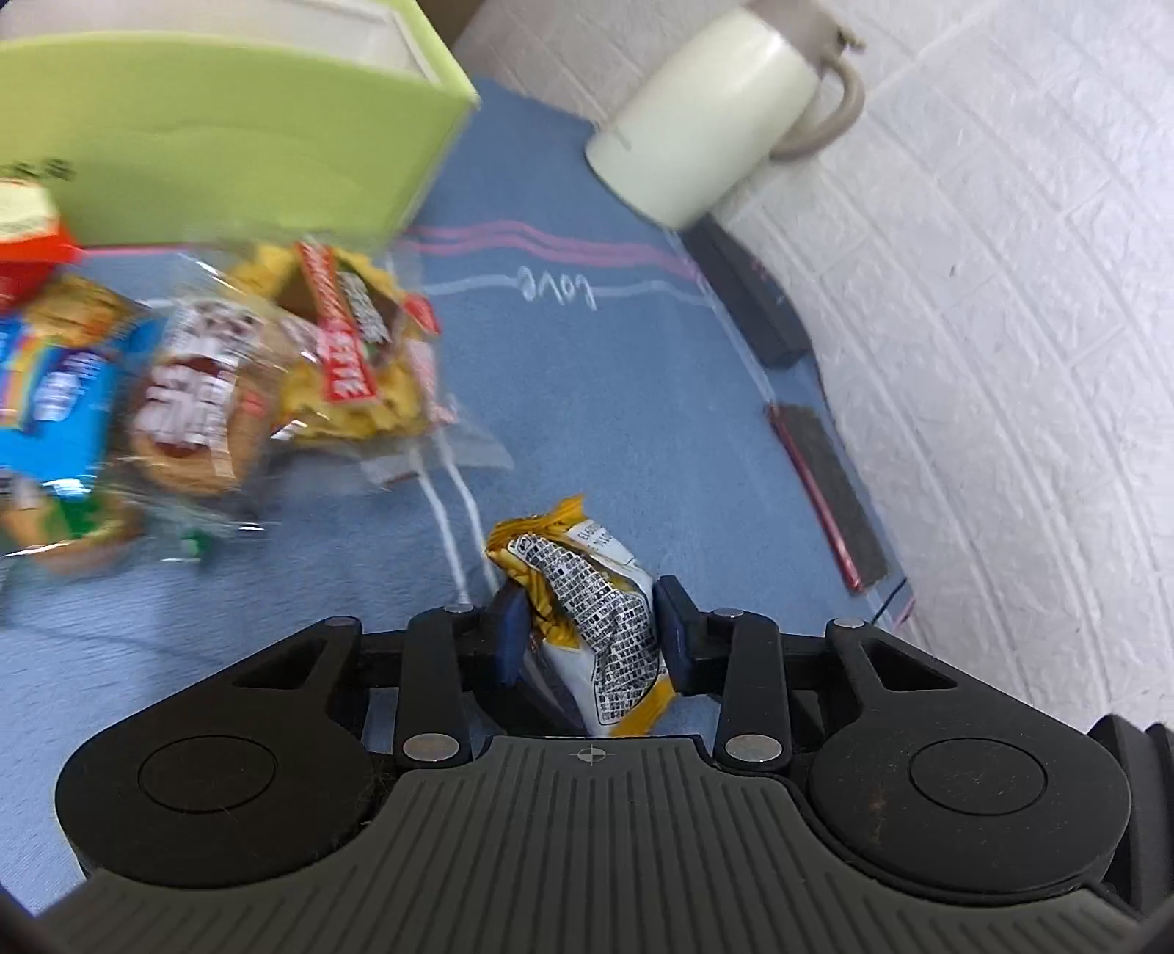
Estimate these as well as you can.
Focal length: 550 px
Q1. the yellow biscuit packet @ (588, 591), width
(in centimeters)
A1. 3.4

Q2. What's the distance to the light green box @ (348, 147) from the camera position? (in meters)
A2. 0.168

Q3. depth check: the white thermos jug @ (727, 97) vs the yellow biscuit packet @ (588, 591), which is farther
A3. white thermos jug

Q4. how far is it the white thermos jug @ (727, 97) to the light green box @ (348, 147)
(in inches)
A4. 13.4

